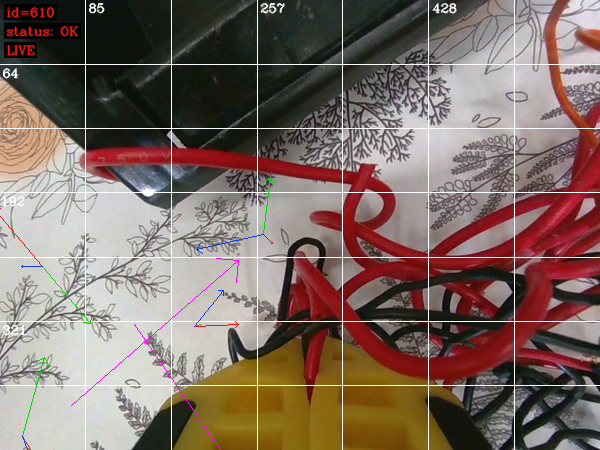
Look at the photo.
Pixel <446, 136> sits 10 cm from the camera.
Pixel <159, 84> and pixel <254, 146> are 2 cm apart.
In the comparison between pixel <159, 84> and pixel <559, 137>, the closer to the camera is pixel <159, 84>.
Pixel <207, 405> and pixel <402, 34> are 8 cm apart.
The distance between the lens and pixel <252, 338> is 11 cm.
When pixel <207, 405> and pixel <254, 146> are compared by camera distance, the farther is pixel <254, 146>.
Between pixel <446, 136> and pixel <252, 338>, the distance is 8 cm.
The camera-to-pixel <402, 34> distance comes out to 8 cm.
